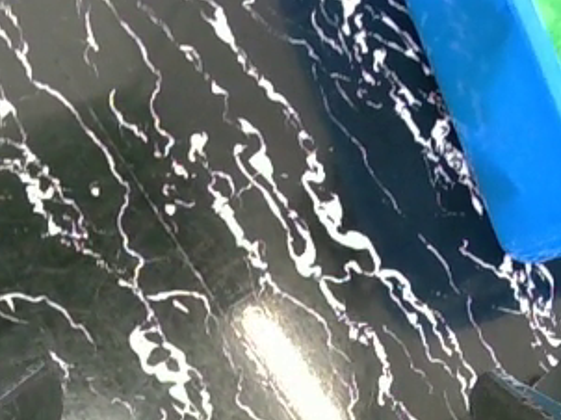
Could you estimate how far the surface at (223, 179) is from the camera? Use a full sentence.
From where the picture was taken, the surface at (223, 179) is about 50.0 cm away.
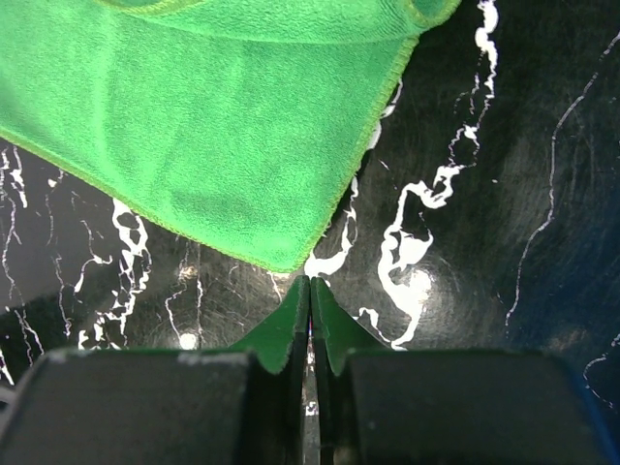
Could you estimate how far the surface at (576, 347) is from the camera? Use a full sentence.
From where the picture was taken, the surface at (576, 347) is about 17.7 cm away.
